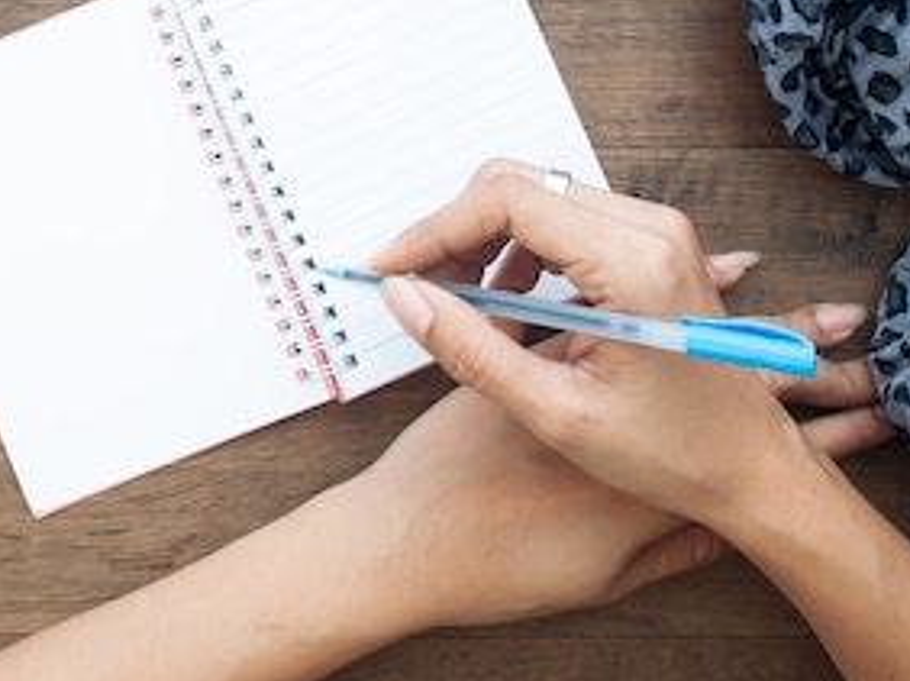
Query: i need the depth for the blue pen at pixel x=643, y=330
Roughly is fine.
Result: About 51cm.
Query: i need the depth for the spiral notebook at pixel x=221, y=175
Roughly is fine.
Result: About 65cm.
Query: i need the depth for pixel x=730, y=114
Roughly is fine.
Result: About 65cm.
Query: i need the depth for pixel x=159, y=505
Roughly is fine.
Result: About 64cm.
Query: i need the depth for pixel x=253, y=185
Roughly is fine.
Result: About 64cm.
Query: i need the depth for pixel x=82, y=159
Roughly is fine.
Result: About 65cm.
